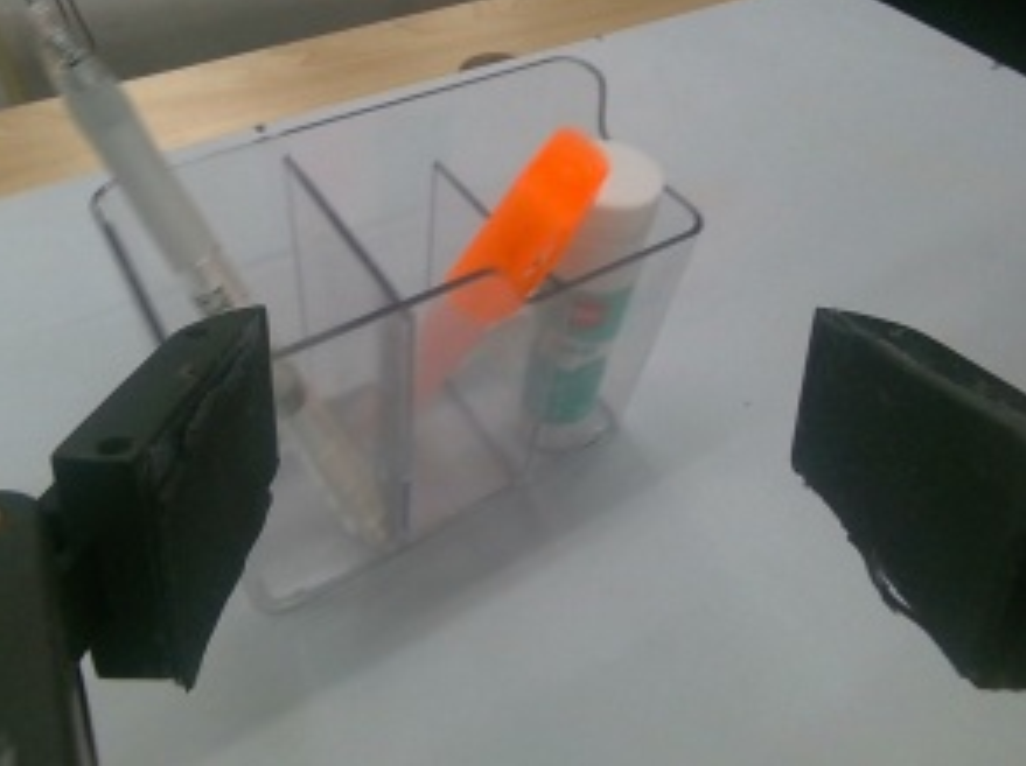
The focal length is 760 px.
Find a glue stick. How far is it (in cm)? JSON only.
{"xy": [586, 309], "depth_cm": 18.1}
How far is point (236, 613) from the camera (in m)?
0.200
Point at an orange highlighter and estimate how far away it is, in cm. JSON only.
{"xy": [513, 253], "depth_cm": 15.1}
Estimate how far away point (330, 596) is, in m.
0.205
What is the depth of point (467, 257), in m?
0.158
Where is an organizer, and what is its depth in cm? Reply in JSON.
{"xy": [390, 166], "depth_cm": 19.6}
